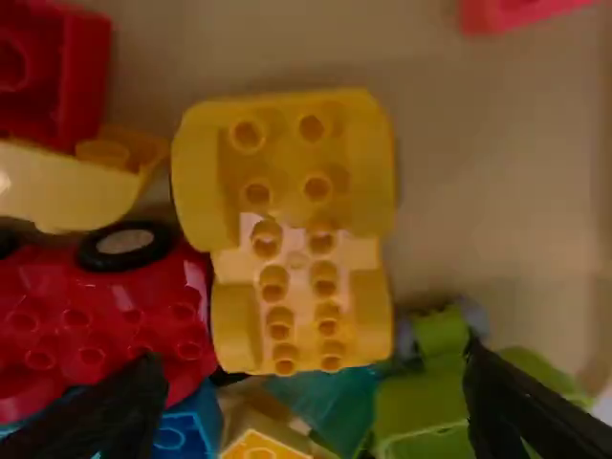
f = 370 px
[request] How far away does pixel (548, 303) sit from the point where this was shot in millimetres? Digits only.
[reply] 152
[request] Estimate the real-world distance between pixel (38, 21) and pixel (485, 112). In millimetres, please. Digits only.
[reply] 122
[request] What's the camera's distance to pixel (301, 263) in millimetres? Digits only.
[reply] 113
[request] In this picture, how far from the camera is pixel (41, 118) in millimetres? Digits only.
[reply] 90
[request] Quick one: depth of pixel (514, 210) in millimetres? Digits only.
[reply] 134
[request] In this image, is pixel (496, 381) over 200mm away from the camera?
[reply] No.
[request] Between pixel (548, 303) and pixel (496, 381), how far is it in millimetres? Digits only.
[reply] 94
